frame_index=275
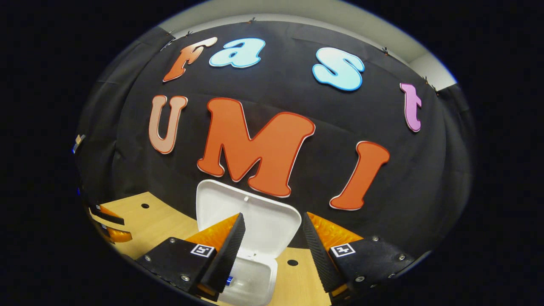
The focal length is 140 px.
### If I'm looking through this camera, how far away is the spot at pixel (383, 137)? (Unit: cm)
33.6

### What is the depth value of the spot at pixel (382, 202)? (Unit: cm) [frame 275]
38.6

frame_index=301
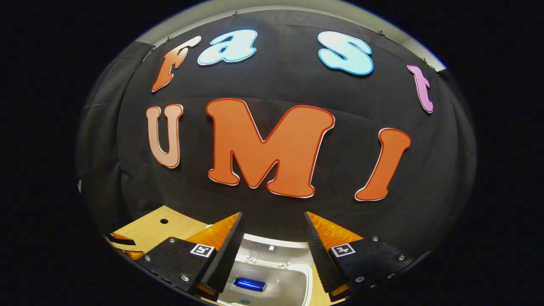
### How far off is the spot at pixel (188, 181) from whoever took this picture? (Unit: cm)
45.8

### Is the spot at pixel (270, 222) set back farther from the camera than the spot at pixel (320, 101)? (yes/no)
yes

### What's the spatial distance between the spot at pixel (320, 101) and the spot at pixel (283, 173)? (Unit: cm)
23.3

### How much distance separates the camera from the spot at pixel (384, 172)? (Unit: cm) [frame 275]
35.9

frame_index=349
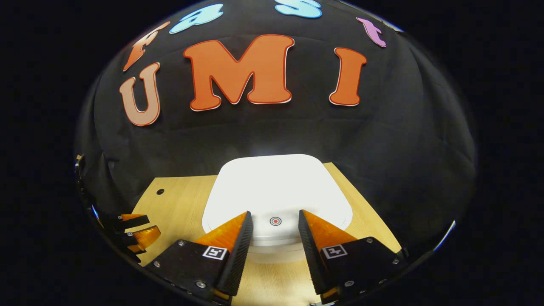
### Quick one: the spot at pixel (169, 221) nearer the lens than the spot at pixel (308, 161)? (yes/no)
no

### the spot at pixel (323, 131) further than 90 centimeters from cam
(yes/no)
no

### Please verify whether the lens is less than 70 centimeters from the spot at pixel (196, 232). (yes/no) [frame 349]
yes

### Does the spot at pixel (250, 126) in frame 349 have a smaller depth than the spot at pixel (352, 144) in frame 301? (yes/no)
no

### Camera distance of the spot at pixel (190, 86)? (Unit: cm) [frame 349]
32.8

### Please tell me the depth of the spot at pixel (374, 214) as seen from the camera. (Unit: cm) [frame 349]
37.8

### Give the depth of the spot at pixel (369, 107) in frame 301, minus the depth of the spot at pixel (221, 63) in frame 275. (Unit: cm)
-8.2

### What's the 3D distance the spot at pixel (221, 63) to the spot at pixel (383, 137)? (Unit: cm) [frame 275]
63.6

